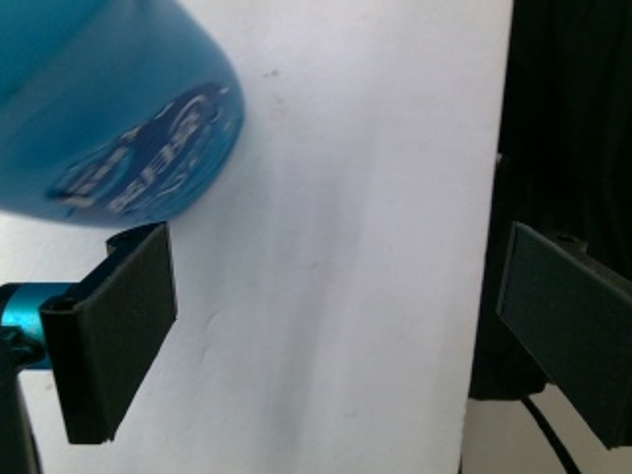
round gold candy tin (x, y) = Not found
